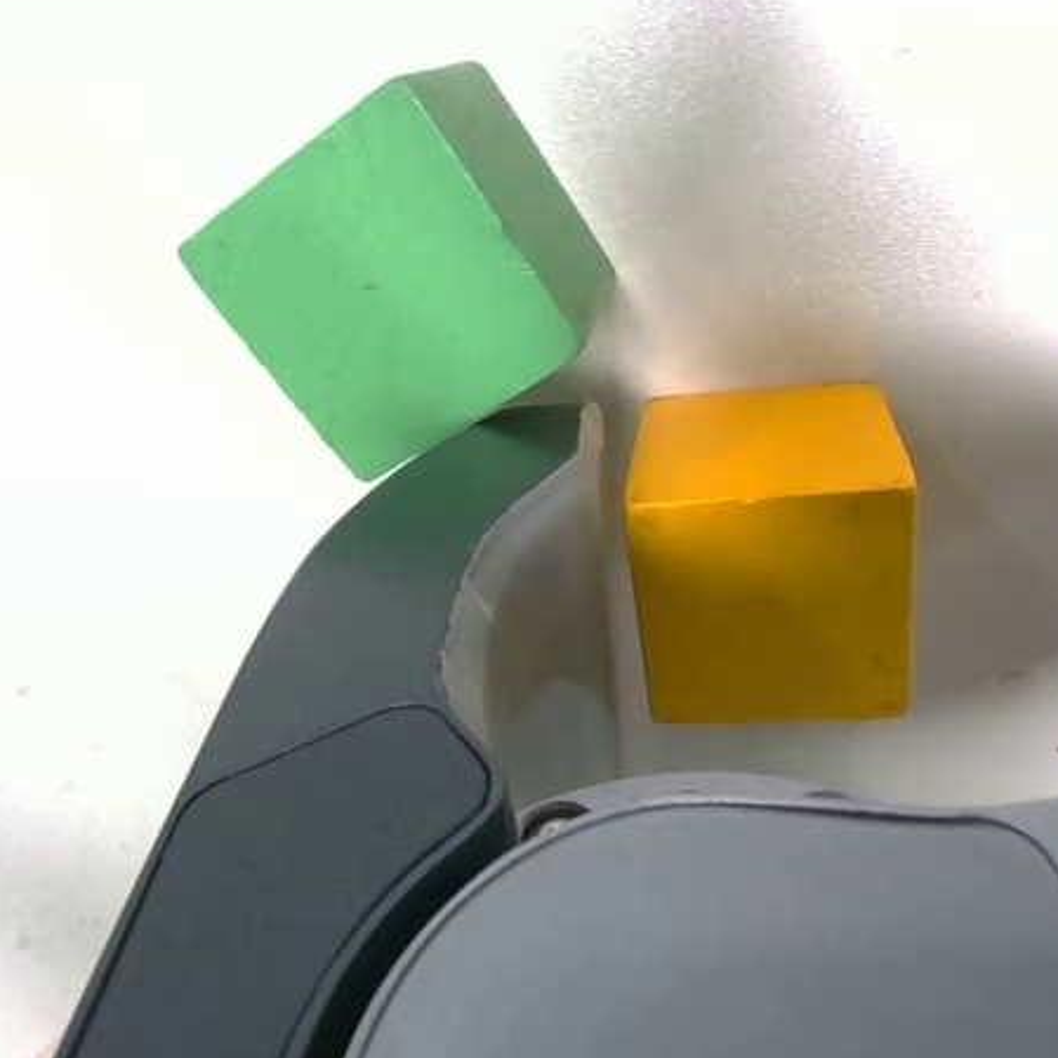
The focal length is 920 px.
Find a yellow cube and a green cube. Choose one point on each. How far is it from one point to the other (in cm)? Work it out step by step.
Yellow cube: at (771, 552), depth ≈ 12.3 cm
Green cube: at (397, 265), depth ≈ 11.7 cm
Gap in the image plane ≈ 6.1 cm
Depth gap = 12.3 − 11.7 = 0.6 cm
Straight-line distance = √(gap in the image plane² + depth gap²) = √(6.1² + 0.6²) = 6.1 cm
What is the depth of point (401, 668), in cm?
8.1
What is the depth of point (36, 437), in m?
0.183
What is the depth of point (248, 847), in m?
0.067
